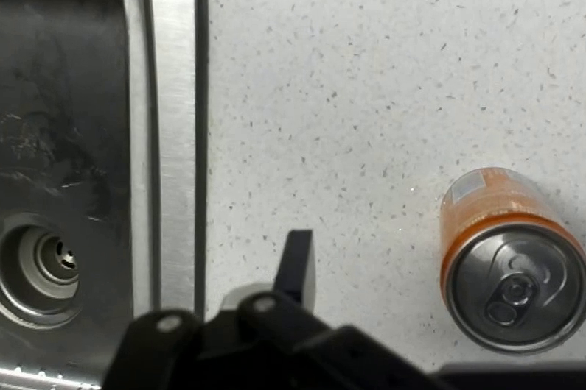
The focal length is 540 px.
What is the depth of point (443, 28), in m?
0.285
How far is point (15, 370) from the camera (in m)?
0.525
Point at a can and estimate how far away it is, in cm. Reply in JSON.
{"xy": [515, 265], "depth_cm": 20.2}
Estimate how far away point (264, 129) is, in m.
0.311
